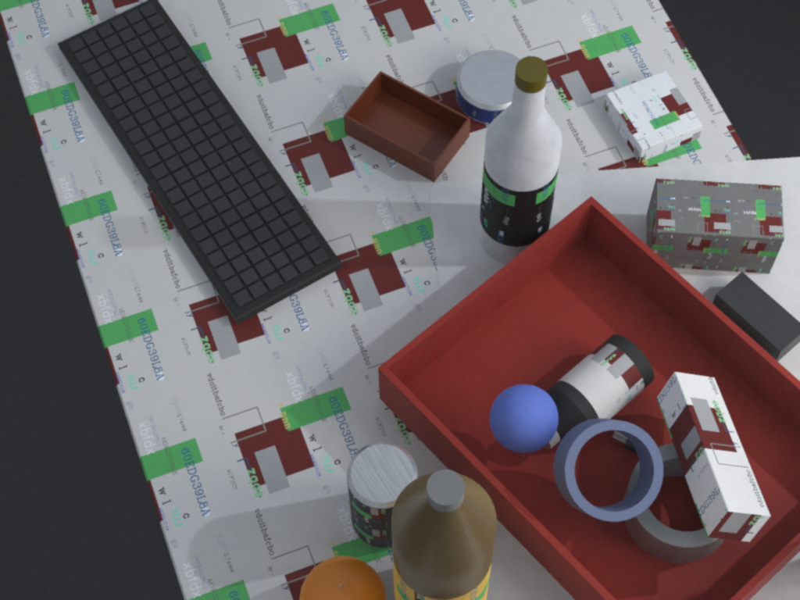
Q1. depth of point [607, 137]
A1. About 1.69 m.

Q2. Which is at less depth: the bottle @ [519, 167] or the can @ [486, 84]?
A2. The bottle.

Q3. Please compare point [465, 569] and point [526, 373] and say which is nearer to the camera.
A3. Point [465, 569].

